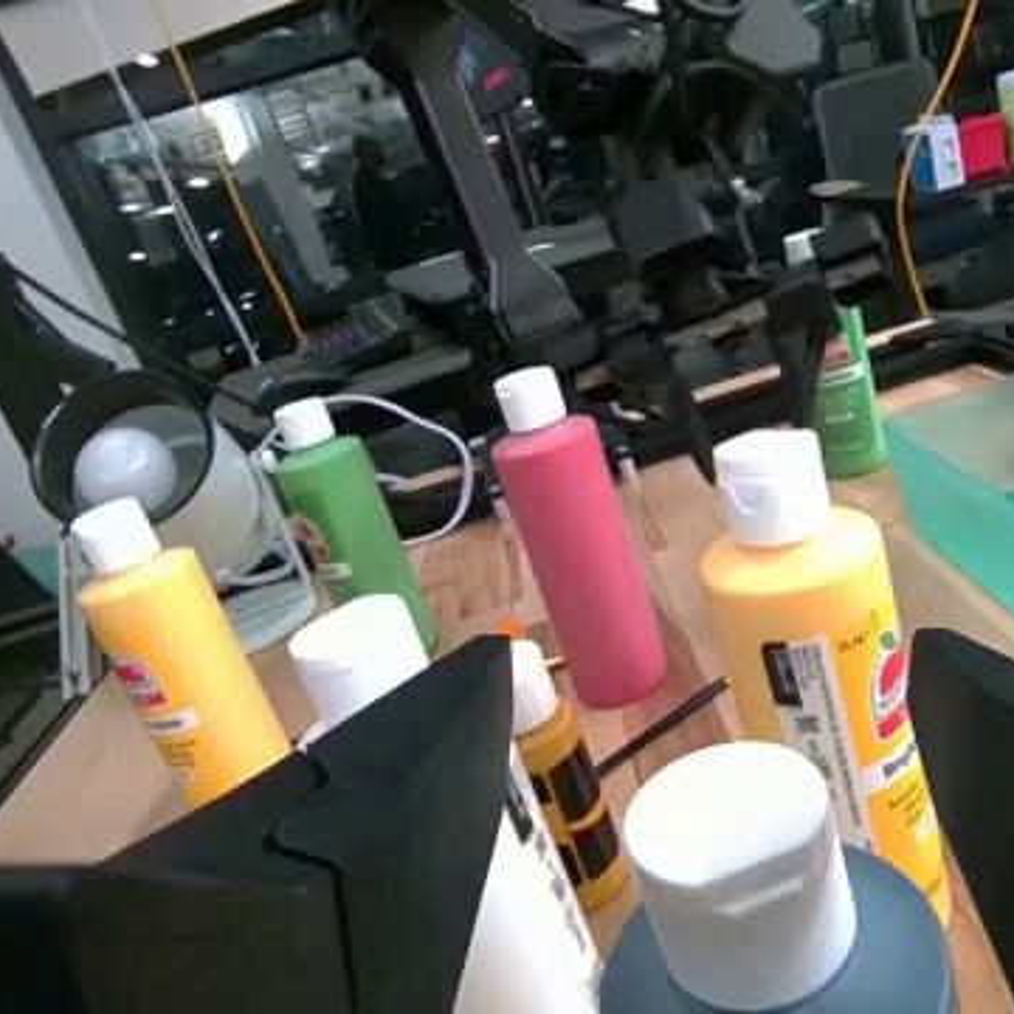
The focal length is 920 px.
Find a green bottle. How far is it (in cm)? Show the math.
Location: (330, 494)
Edge pixels: (309, 546), (387, 514)
Size in pixels = √((387 - 309)² + (546 - 514)²) = 84 px
True size ≈ 4.6 cm
Depth = focal length × true size / size in pixels = 920 × 4.6 / 84 = 50.4 cm
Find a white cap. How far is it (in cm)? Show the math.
Location: (730, 840)
Edge pixels: (644, 901), (842, 854)
Size in pixels = √((842 - 644)² + (901 - 854)²) = 204 px
True size ≈ 2.7 cm
Depth = focal length × true size / size in pixels = 920 × 2.7 / 204 = 12.2 cm
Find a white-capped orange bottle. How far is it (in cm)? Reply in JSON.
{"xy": [795, 573], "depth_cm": 22.6}
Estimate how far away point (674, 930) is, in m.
0.121
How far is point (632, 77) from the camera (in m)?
0.479
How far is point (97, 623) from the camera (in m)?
0.374
